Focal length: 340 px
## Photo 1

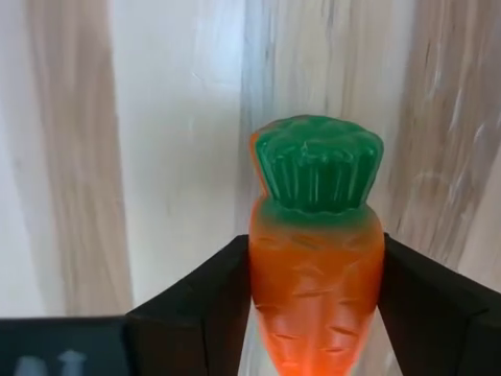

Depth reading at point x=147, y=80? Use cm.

11.8

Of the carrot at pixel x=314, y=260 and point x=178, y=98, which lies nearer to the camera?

carrot at pixel x=314, y=260

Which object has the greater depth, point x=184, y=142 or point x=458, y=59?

point x=184, y=142

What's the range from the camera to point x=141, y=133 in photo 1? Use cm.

12.5

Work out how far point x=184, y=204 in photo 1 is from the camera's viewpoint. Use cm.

13.2

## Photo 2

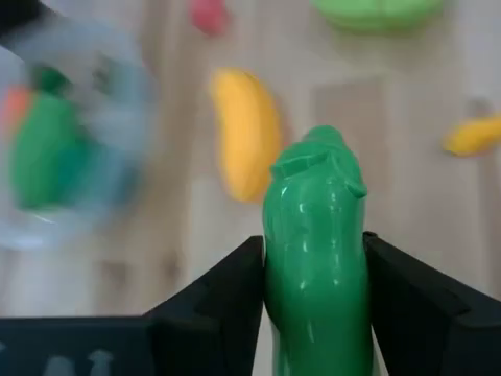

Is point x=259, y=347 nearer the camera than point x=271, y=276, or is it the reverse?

point x=271, y=276

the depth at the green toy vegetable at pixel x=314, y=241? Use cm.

8.2

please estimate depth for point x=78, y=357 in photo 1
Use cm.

3.8

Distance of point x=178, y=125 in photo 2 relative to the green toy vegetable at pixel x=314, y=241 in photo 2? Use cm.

20.3

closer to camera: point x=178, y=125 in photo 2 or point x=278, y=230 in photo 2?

point x=278, y=230 in photo 2

